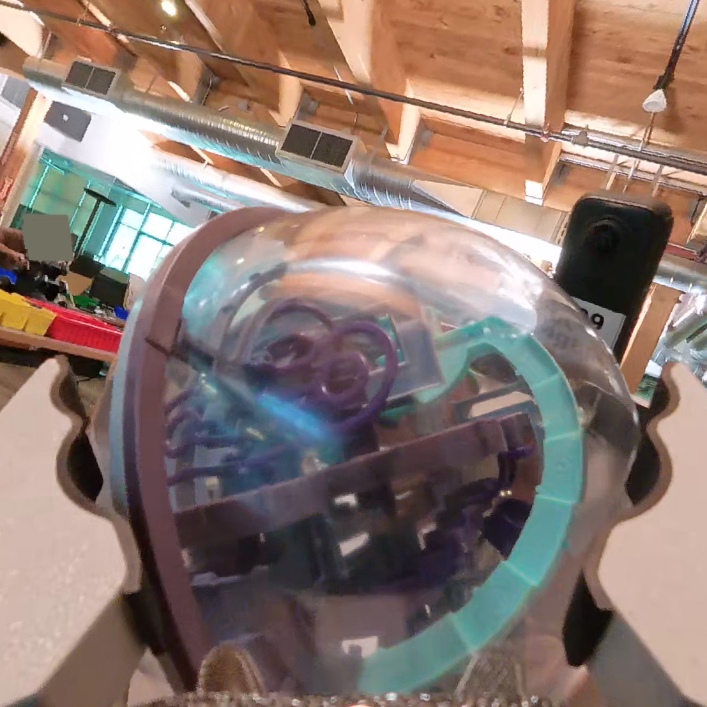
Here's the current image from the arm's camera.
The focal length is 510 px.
Estimate the distance between the camera and the surface at 594,501.
a. 0.54 metres b. 0.05 metres c. 0.12 metres d. 0.25 metres
c
Tell me how far into the scene the surface at 701,76 sits, measured from the camera.
a. 2.91 metres b. 1.64 metres c. 0.92 metres
a
Give the depth of the surface at 396,193 relative to the camera.
a. 2.26 metres b. 7.87 metres c. 4.21 metres
c
From the camera, how far is the surface at 440,71?
a. 6.31 metres b. 3.91 metres c. 2.43 metres
b
